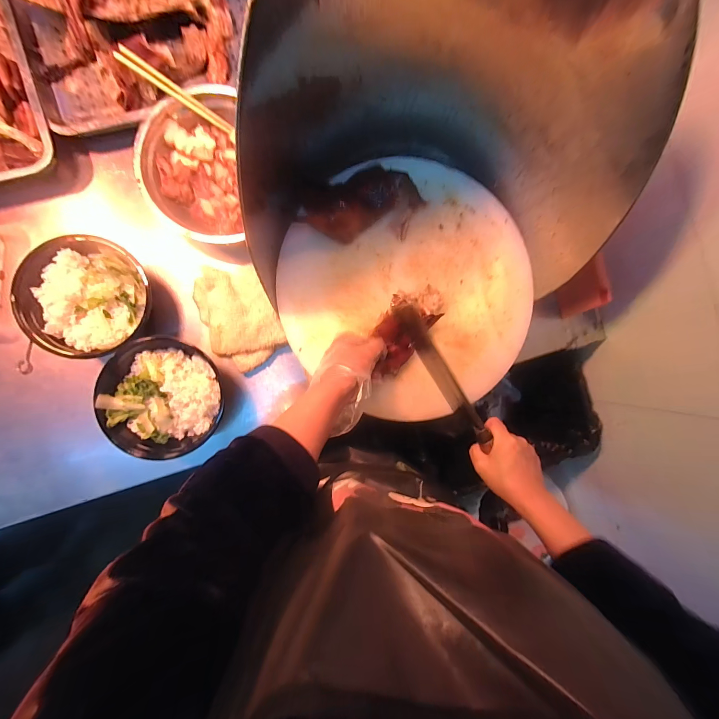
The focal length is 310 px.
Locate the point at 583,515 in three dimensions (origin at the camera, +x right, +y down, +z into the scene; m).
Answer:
(0.610, 0.424, 0.853)

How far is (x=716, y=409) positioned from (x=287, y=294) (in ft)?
2.22

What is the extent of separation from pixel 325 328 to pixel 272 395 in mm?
152

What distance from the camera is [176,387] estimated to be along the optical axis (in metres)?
0.46

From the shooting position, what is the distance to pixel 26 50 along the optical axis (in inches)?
17.81

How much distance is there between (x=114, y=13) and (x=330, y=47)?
32.9 cm

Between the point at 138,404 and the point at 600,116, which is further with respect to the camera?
the point at 138,404

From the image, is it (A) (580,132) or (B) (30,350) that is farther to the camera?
(B) (30,350)

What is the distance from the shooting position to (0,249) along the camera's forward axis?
48.2 cm

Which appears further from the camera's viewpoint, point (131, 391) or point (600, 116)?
point (131, 391)

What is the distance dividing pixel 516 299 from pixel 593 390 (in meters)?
0.40

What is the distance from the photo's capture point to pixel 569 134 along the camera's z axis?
37.9cm

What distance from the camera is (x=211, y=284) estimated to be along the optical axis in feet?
1.59

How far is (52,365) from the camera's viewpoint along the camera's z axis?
502 mm

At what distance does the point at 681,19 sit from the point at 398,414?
48.1 cm

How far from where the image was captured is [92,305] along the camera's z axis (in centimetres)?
45.2

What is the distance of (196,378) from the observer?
1.566 feet

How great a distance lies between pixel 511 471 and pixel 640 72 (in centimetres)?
42.1

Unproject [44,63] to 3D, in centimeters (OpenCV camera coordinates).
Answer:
(-46.5, -43.6, 46.2)

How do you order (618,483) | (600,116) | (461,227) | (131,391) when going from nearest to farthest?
(600,116)
(131,391)
(461,227)
(618,483)

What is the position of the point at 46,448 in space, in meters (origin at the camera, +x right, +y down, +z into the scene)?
(-0.490, 0.139, 0.491)

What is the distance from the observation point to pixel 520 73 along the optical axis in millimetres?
365

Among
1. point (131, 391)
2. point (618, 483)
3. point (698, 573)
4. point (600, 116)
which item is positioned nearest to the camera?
point (600, 116)
